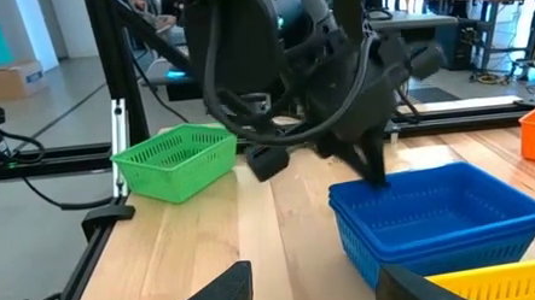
[request] Along the approach direction, how far must the gripper still advance to reach the blue basket at (447, 205)? In cm, please. Number only.
[reply] 29.4
[request] From the jaws, how far left or right is the blue basket at (447, 205)? In cm, please.
[reply] 16.4 to the right
